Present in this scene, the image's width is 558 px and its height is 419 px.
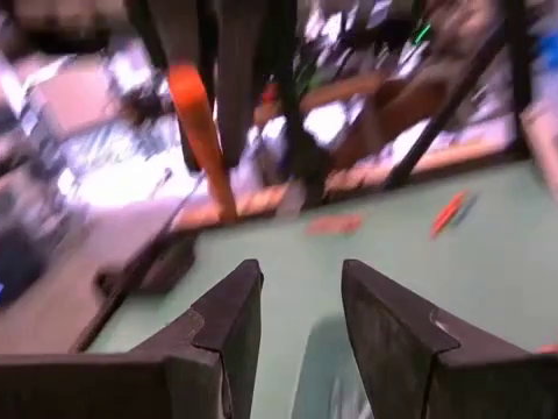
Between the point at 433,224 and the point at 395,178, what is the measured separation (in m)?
0.146

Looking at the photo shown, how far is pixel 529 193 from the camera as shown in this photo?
0.550m

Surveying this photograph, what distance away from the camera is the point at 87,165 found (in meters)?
3.679

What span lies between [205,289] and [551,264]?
493 millimetres

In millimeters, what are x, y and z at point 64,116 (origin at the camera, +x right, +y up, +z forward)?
(-2068, 891, 3544)

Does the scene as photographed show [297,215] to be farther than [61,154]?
No

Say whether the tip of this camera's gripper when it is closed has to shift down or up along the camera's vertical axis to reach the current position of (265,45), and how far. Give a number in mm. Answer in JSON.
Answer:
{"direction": "up", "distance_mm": 86}

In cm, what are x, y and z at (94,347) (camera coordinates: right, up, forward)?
(-30.6, -22.9, 60.9)

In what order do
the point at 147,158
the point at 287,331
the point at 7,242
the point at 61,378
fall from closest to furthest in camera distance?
the point at 61,378 < the point at 287,331 < the point at 7,242 < the point at 147,158

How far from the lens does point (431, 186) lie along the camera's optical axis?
2.206ft

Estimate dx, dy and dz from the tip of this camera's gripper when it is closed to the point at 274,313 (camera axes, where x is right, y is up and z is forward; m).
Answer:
(-0.012, -0.124, 0.412)

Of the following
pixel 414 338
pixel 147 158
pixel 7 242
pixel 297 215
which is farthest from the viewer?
pixel 147 158

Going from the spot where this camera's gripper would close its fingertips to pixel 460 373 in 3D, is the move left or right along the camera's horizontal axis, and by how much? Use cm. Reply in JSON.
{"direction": "right", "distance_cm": 1.9}

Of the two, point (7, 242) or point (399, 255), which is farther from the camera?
point (7, 242)

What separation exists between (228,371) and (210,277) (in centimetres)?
63.6

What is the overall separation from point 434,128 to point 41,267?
367.9 cm

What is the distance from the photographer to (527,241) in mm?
466

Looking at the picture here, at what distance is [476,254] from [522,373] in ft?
1.621

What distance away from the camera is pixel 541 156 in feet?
1.806

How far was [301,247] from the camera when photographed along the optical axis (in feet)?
2.150

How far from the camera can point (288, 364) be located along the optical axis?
0.429 m

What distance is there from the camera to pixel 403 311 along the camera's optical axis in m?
0.074

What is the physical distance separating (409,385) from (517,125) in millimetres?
655

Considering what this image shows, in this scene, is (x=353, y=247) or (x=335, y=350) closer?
(x=335, y=350)

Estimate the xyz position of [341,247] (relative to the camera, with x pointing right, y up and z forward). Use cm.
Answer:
(9.9, -6.1, 60.9)

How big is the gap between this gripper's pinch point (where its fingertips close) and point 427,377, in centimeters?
5.3

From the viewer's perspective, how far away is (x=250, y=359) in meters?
0.085
